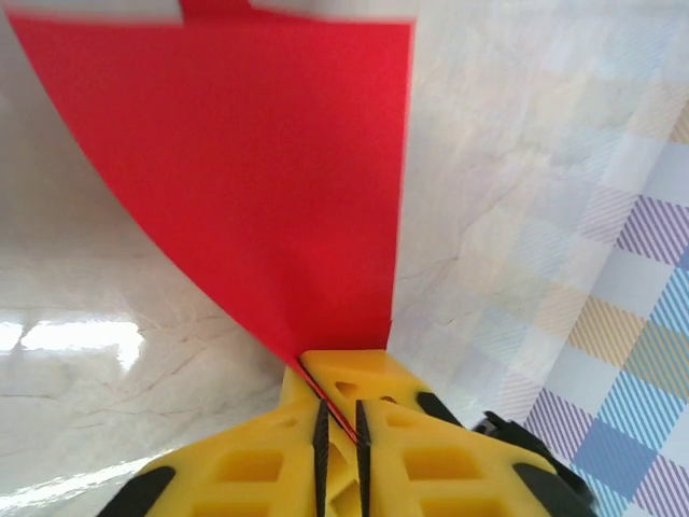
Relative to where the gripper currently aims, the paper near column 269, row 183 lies 2.3 centimeters left and 3.5 centimeters up.
